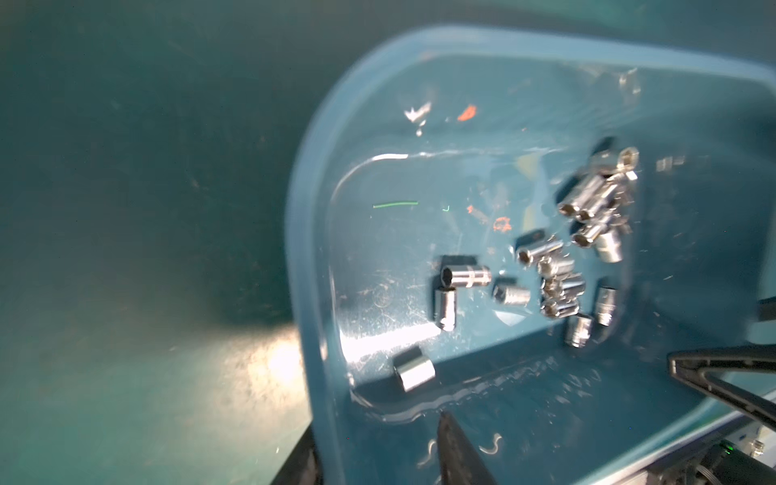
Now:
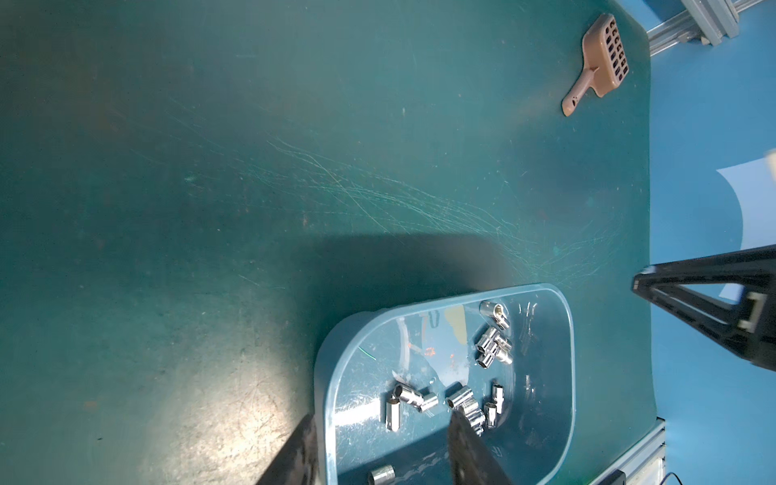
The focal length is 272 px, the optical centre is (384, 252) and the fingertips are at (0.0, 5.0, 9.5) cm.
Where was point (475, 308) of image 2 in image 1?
[578, 157]
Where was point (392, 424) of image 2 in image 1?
[445, 321]
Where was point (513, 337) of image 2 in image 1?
[638, 216]
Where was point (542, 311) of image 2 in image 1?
[708, 164]
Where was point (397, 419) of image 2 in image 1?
[452, 316]
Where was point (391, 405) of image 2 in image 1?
[445, 294]
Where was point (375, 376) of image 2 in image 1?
[414, 251]
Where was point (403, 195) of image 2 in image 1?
out of view
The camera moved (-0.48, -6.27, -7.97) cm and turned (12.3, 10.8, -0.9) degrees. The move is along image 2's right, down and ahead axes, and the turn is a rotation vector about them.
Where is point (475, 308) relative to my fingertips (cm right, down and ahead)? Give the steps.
Same point in image 1: (578, 157)
Lens distortion: small, but non-square pixels can throw off triangulation
Depth by eye ~ 27.5 cm
Right of the camera ~ 9.2 cm
Down from the camera ~ 5.3 cm
From the fingertips = (right, down, depth) - fingertips = (9.2, 5.3, 27.5) - (0.0, 5.0, 9.5) = (9.2, 0.3, 18.0) cm
Between the fingers? no
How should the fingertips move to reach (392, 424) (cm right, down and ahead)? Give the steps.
Same point in image 1: (445, 321)
Lens distortion: small, but non-square pixels can throw off triangulation
Depth by eye ~ 22.2 cm
Right of the camera ~ 0.6 cm
Down from the camera ~ 13.2 cm
From the fingertips = (right, down, depth) - fingertips = (0.6, 13.2, 22.2) - (0.0, 5.0, 9.5) = (0.6, 8.2, 12.7) cm
Between the fingers? no
